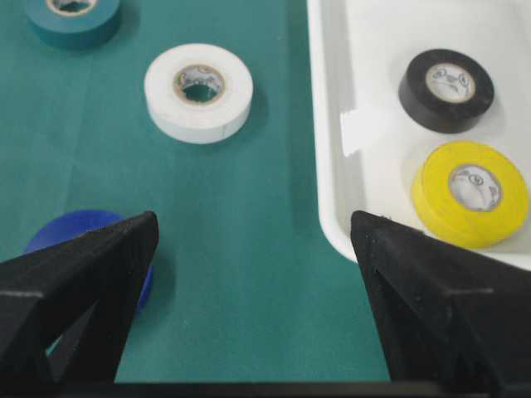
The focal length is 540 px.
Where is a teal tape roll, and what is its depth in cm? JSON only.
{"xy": [67, 24], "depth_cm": 39.0}
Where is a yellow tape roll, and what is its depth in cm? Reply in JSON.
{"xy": [469, 192], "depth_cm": 36.7}
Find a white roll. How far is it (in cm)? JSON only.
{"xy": [188, 119], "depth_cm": 36.4}
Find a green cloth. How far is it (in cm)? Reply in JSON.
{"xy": [255, 300], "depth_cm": 32.7}
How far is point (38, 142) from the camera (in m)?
0.362
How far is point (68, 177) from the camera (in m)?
0.352
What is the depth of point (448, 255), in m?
0.109
